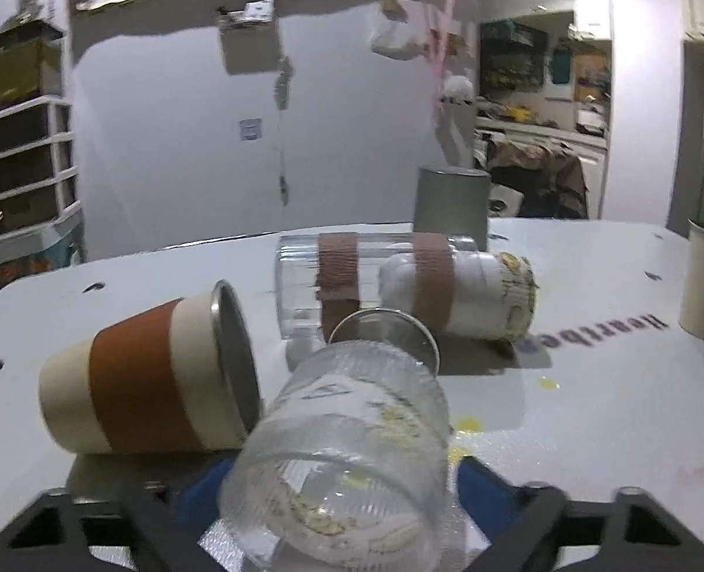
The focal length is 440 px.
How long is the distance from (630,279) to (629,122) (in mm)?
1775

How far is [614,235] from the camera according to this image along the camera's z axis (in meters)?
0.660

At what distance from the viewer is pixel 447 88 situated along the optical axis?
1.165 m

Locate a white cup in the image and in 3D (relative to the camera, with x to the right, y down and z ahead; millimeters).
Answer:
[480, 298], at (84, 7, 279)

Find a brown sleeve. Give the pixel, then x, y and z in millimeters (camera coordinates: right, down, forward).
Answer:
[154, 380], at (-84, 38, 169)

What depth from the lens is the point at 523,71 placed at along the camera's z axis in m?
2.916

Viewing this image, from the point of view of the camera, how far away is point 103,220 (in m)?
1.031

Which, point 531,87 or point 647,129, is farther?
point 531,87

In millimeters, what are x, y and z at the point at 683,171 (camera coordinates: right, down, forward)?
(1476, -595, 1501)

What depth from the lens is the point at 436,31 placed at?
1.097 m

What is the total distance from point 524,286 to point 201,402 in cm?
21.8

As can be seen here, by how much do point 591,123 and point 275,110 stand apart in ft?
5.887

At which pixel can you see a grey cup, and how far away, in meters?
[451,205], 0.348 meters

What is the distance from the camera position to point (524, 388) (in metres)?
0.261

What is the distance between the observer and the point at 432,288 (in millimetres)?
274

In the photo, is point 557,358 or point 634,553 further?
point 557,358

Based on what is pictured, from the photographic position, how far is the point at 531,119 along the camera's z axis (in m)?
2.798

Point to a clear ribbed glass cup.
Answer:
(346, 449)

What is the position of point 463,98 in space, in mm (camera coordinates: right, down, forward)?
(323, -564, 1174)

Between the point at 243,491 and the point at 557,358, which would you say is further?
the point at 557,358

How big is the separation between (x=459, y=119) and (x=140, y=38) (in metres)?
0.920
